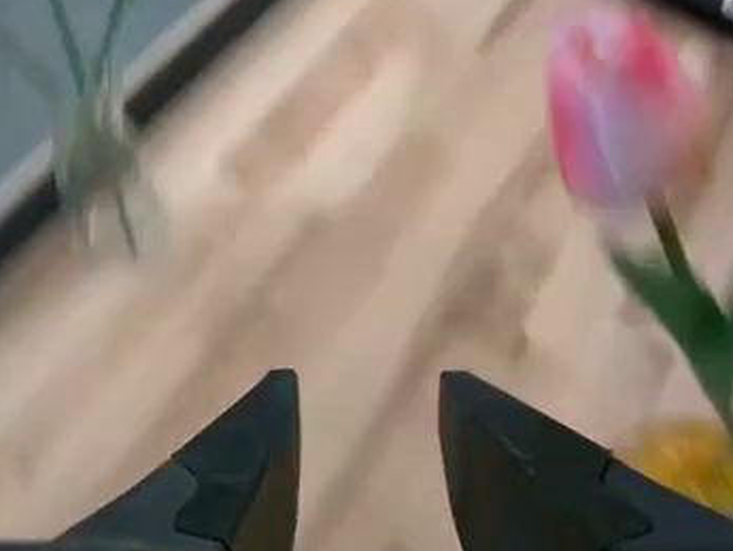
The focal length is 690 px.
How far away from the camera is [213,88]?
18.50 inches

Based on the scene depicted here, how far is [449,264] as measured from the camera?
17.17 inches

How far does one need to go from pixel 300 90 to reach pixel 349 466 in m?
0.260

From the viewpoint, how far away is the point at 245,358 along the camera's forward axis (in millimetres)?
388

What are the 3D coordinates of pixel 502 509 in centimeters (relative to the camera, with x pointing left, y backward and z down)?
(-1.5, -8.1, 2.7)

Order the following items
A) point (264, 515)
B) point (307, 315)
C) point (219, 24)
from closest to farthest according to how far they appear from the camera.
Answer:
point (264, 515) < point (307, 315) < point (219, 24)

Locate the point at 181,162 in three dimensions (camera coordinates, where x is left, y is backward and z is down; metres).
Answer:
(0.121, -0.440, -0.073)

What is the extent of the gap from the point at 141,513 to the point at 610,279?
0.426m

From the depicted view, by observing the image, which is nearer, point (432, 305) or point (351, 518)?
point (351, 518)

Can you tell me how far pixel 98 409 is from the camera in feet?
1.188

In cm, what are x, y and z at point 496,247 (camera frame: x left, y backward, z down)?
(-8.1, -44.7, -1.8)

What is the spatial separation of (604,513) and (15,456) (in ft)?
1.165

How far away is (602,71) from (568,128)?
13mm

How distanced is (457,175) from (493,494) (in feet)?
1.306

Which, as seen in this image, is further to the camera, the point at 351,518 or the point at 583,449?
the point at 351,518

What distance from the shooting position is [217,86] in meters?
0.471

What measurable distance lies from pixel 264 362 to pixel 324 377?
35mm

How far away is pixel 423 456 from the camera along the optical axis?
0.380m

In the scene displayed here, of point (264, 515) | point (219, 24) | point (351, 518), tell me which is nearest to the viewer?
point (264, 515)

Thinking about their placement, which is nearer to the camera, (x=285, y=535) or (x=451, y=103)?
(x=285, y=535)

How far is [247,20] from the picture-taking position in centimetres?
49.5

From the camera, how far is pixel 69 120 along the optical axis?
1.000 feet

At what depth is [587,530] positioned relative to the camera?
62mm
